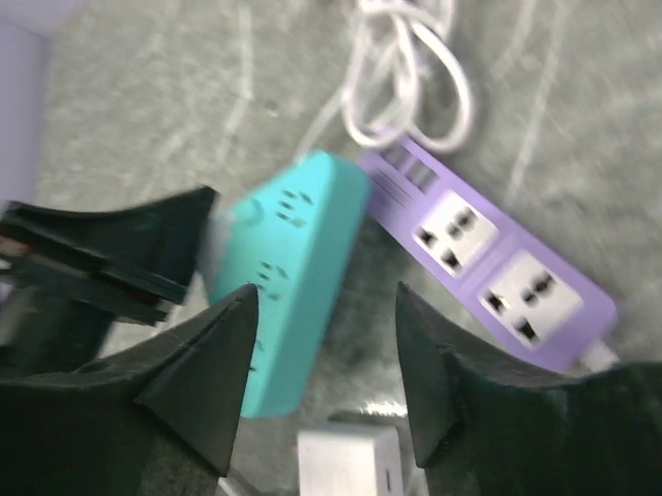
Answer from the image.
1. Seen from the wrist camera, if the arm fetches the purple power strip at pixel (539, 305) and brings it back to the gripper's starting point, is the trip out a move to the left?
no
2. Ranked by vertical place in the image, with rank 1 nearest the top edge, which of the plug at pixel (345, 459) or the slim teal power strip at pixel (288, 243) has the higher-numbered rank?
the plug
3. If objects were handed over in order from the top of the image to the bottom, which of the plug at pixel (345, 459) or the purple power strip at pixel (539, 305) would be handed over first?
the purple power strip
